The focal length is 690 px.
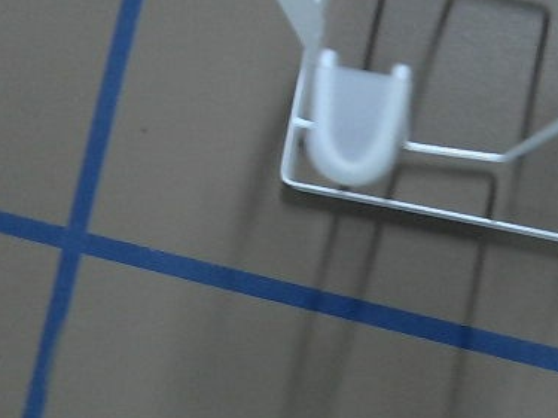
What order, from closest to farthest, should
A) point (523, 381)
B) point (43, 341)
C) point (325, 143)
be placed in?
point (325, 143)
point (523, 381)
point (43, 341)

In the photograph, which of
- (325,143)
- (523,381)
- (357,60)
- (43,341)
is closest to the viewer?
(325,143)

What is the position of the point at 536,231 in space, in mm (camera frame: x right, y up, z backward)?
(109, -9, -281)

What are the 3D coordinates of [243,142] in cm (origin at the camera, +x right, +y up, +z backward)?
(-1.6, 3.0, -31.7)

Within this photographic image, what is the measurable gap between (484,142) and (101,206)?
0.576 ft

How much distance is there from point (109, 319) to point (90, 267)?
0.026 metres

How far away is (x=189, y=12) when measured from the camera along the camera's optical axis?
0.329m

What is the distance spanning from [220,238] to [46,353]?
0.098 meters

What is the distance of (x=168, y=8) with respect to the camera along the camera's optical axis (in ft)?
1.088

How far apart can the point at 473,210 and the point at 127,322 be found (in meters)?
0.164

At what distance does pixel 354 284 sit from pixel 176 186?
93mm

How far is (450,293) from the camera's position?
29.1 cm

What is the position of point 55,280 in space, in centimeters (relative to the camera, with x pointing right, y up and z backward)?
(-10.3, -3.4, -33.0)

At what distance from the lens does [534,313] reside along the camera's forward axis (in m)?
0.283

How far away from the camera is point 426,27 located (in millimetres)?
301

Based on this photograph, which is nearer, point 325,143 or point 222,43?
point 325,143

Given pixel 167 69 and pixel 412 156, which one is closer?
pixel 412 156

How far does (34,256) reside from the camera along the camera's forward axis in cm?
33.4

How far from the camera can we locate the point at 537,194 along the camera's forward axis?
0.285 metres

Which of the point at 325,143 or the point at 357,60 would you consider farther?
the point at 357,60

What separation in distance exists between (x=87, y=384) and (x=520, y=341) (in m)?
0.196

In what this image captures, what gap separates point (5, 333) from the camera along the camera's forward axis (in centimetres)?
33.3

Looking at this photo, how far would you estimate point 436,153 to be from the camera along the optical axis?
29.6 cm
